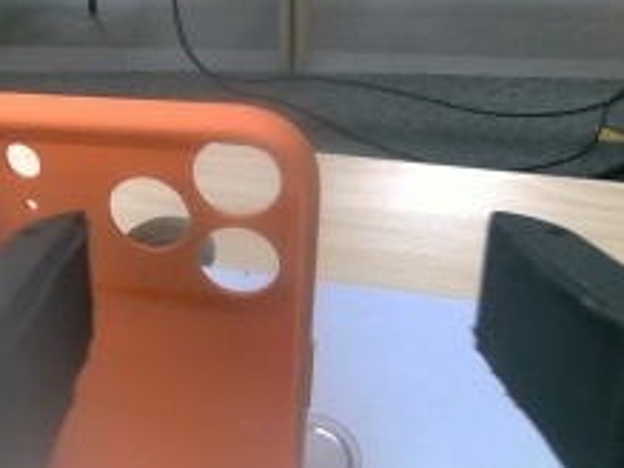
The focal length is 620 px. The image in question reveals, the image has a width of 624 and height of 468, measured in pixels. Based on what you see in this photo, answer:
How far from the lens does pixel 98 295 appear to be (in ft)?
0.43

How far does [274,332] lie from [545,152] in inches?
54.48

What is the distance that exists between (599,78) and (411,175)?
1.42 m

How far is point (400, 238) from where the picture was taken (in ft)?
1.02

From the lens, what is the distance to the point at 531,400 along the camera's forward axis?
3.53 inches

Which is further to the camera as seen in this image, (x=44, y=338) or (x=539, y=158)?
(x=539, y=158)

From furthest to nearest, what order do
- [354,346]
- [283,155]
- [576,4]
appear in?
[576,4] > [354,346] > [283,155]

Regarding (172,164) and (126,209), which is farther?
(126,209)

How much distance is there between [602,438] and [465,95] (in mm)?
1531

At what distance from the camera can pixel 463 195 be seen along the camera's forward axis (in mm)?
333

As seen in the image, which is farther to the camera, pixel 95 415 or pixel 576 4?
pixel 576 4

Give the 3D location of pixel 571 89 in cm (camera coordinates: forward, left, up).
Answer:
(154.4, -60.8, 34.4)

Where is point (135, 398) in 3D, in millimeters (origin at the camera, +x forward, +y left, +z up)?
(143, 42, -39)

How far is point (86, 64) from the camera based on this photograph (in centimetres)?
158.9

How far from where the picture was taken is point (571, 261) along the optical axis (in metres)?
0.09

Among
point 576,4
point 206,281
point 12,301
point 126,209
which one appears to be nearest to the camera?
point 12,301

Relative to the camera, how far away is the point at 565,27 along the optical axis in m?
1.67

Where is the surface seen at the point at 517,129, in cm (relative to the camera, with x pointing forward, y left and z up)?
(145.2, -45.4, 23.6)

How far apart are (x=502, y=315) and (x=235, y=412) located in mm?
72

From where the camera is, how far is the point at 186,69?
5.165 feet

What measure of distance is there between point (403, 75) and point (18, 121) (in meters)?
1.54

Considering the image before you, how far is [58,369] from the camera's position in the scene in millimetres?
81
